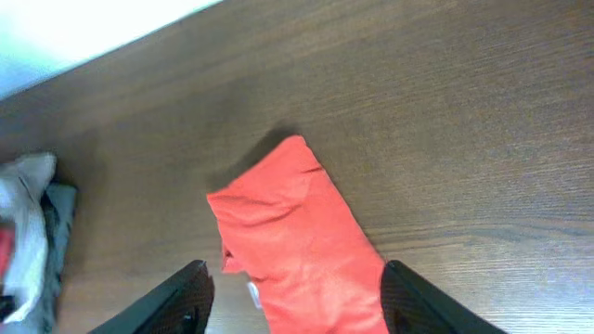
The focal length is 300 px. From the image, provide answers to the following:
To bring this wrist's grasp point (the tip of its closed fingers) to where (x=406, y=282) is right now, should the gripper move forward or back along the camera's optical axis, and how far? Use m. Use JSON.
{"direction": "back", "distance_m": 0.019}

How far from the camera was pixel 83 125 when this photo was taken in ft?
1.881

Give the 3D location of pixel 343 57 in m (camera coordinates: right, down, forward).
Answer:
(0.066, -0.144, 0.400)

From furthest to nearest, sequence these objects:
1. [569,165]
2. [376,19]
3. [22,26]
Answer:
[22,26] > [376,19] > [569,165]

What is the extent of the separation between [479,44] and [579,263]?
0.247 metres

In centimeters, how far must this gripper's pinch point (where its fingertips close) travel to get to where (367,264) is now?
28.0

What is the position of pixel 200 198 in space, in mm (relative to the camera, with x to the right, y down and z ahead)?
(-140, 48, 452)

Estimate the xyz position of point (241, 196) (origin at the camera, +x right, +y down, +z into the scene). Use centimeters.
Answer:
(-6.7, 3.8, 38.4)

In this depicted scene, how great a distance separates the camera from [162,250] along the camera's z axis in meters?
0.464

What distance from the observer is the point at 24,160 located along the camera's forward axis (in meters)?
0.559

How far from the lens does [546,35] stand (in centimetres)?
32.0

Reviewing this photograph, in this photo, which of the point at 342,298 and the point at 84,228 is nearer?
the point at 342,298

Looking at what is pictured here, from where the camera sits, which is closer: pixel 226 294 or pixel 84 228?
pixel 226 294

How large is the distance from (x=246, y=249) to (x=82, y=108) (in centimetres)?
46.4

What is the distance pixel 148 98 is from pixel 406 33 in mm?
422

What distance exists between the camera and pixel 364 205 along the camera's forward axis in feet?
1.195

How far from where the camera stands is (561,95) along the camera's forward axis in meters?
0.308

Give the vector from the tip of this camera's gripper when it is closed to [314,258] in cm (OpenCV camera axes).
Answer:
(2.4, 7.5, 26.5)

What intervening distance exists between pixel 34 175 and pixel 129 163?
194 millimetres

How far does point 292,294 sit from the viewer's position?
1.158 feet

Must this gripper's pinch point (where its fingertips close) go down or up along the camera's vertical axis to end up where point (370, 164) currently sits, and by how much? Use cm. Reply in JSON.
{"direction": "up", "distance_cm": 3.7}

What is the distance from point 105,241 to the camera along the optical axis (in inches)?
20.13

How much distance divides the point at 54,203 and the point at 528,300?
71.2cm

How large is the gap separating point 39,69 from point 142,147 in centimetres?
32.7

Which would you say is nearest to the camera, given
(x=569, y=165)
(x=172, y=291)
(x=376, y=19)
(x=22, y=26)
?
(x=172, y=291)

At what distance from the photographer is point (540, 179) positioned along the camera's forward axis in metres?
0.304

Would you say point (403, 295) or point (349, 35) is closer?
point (403, 295)
